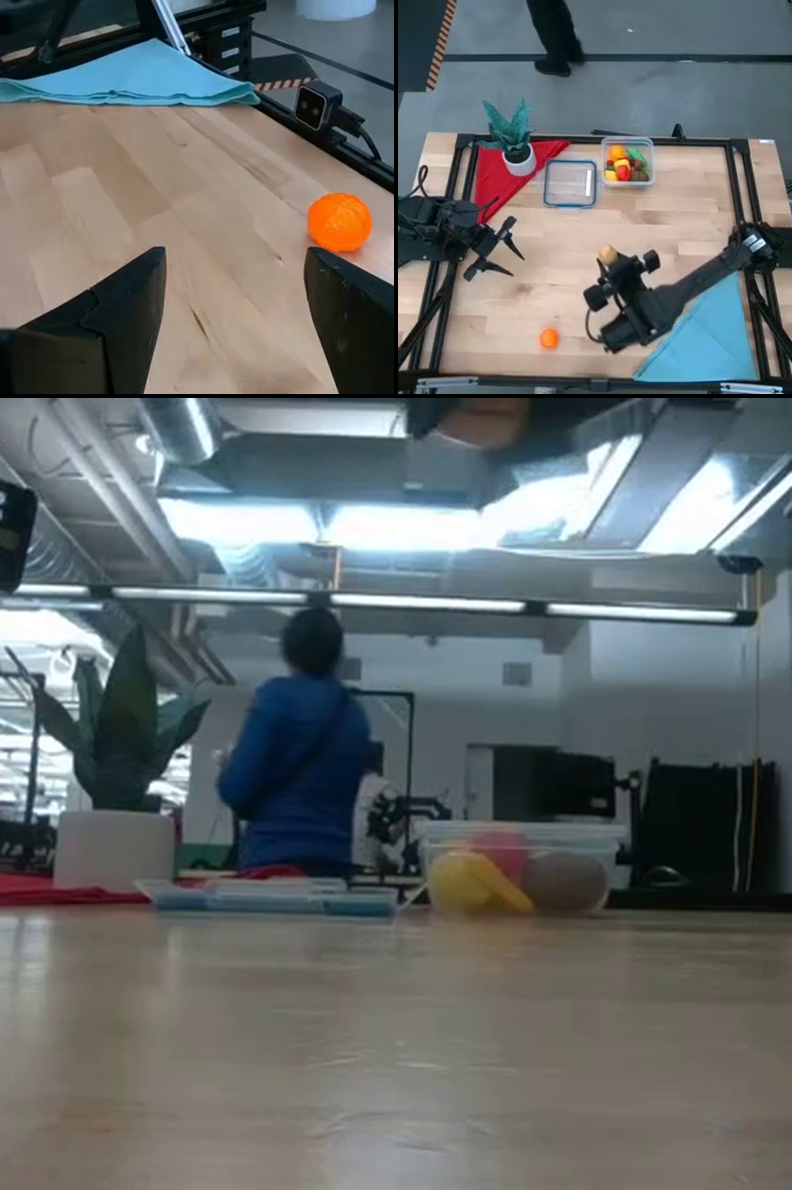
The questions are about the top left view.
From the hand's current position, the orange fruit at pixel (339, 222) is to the right.
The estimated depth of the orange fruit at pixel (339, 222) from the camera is 28.8 cm.
